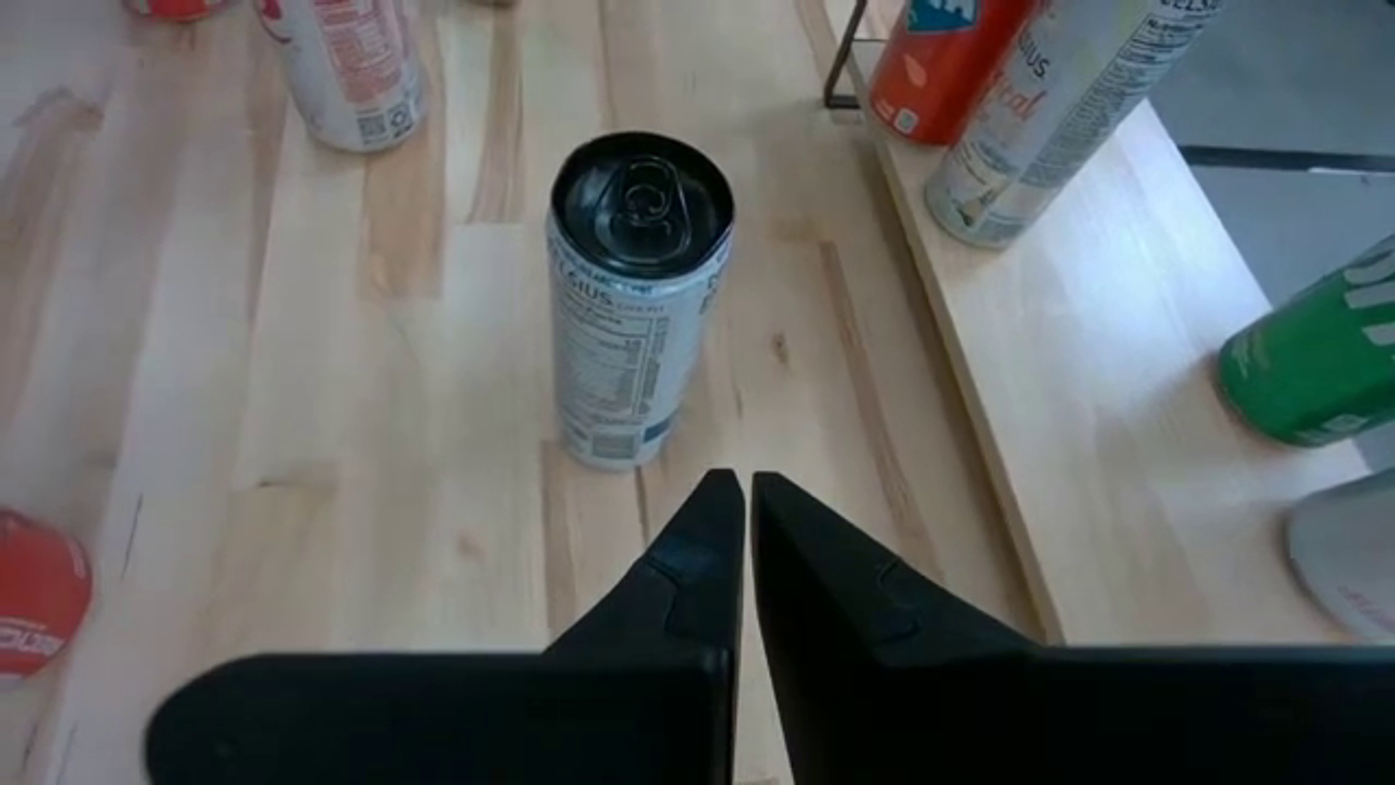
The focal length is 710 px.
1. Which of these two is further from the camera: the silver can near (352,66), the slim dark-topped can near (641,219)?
silver can
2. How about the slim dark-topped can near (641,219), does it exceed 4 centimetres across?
Yes
